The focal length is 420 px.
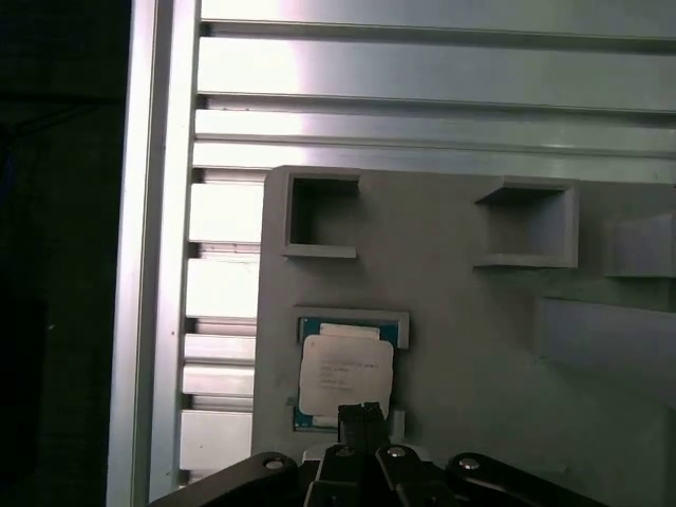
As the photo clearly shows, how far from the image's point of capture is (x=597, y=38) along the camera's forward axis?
225 millimetres

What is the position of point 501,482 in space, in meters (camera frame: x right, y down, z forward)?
(0.039, 0.053, 0.099)

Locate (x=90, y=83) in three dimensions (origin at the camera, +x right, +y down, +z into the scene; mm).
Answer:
(-628, -445, 1060)

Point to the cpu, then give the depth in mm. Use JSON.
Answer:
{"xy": [344, 373], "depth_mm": 198}

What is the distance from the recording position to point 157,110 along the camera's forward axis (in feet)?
0.738

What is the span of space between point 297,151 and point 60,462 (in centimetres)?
121.2

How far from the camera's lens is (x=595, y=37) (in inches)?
8.85

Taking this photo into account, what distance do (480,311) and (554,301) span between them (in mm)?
35

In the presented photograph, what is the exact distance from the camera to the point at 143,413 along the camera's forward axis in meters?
0.221

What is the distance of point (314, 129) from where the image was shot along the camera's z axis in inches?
8.85

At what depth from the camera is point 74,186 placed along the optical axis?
3.492 feet

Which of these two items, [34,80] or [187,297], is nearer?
[187,297]

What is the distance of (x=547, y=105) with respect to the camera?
22.4 centimetres

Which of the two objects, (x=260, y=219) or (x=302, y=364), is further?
(x=260, y=219)

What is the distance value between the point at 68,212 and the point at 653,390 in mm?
1229

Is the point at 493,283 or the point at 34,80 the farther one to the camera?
the point at 34,80

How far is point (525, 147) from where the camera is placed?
0.224 metres

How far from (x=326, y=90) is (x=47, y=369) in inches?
45.92
